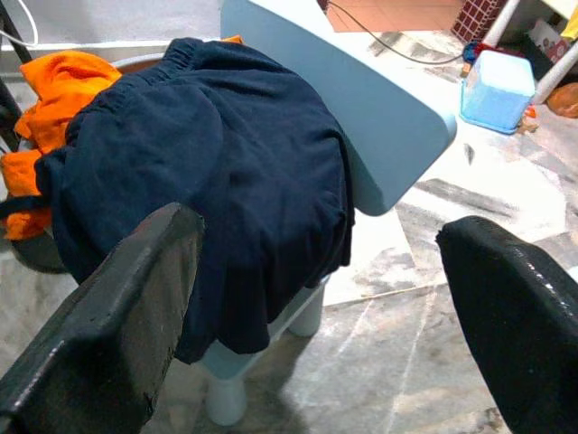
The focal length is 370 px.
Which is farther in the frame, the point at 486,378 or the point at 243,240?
the point at 243,240

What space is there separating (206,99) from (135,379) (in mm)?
350

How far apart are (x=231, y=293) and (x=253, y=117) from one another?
202 millimetres

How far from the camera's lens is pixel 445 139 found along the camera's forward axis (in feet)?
1.343

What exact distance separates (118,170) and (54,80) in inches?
7.50

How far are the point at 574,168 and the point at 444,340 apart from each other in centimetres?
97.6

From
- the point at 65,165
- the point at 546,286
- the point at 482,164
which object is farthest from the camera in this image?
the point at 482,164

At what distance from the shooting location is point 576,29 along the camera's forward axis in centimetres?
139.9

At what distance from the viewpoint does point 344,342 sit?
0.881m

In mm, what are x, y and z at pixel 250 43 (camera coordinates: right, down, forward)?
(-57, -245, 521)

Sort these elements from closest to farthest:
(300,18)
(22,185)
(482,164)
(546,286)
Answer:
(546,286) < (22,185) < (300,18) < (482,164)

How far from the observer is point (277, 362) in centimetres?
83.3

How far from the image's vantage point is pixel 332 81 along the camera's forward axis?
0.468 meters

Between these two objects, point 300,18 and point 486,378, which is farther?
point 300,18

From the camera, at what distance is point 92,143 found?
304 millimetres

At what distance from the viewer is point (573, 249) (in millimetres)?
1150

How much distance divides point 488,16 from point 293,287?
6.244ft

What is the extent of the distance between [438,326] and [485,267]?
96.8 centimetres

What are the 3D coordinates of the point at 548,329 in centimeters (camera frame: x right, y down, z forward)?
(4.4, 2.0, 6.2)

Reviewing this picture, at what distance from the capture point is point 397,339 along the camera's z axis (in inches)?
35.59

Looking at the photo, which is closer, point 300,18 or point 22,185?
point 22,185

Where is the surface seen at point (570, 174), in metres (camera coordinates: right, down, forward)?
(1.058, -0.150, 1.360)

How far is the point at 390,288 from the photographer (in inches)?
38.69
